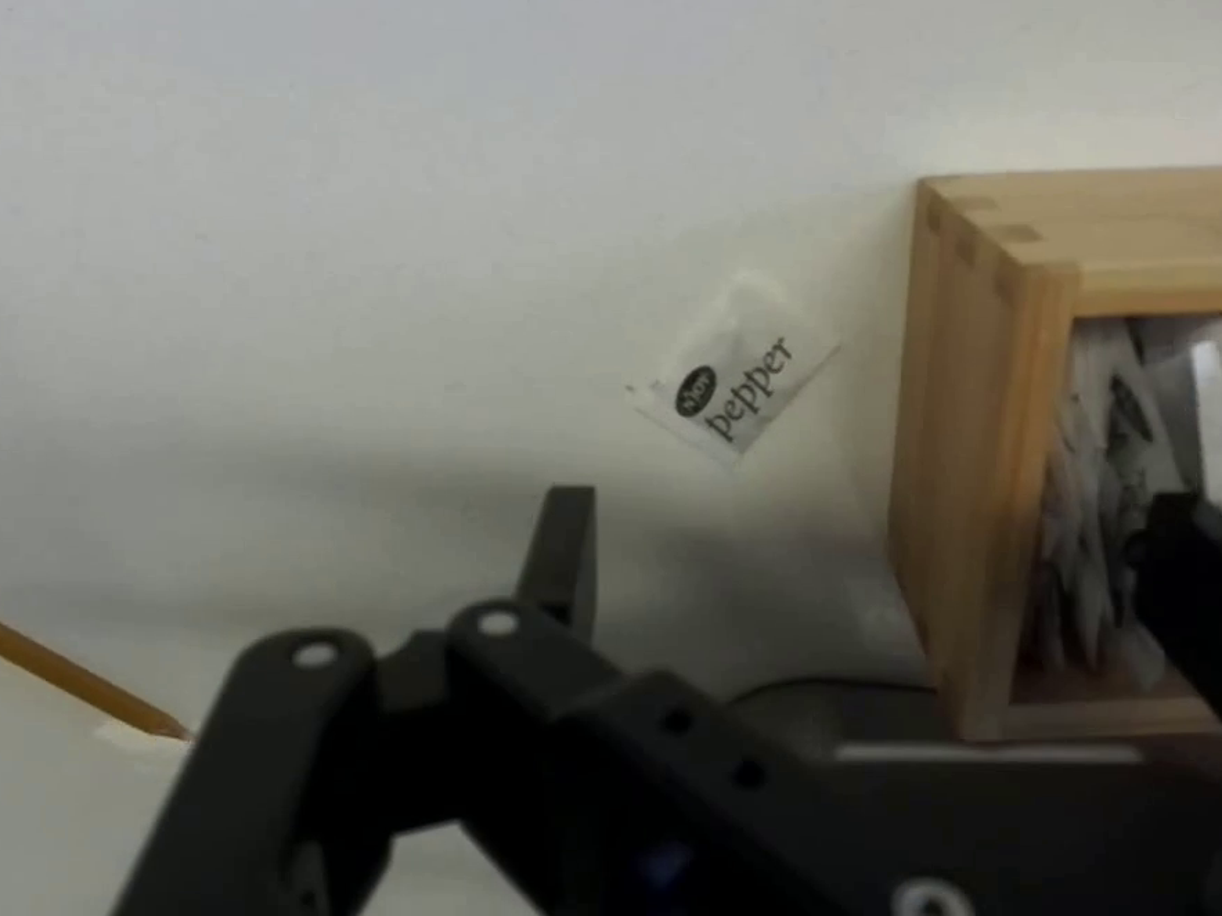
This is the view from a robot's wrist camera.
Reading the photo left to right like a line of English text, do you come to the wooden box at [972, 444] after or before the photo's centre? After
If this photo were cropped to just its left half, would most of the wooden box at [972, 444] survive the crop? No
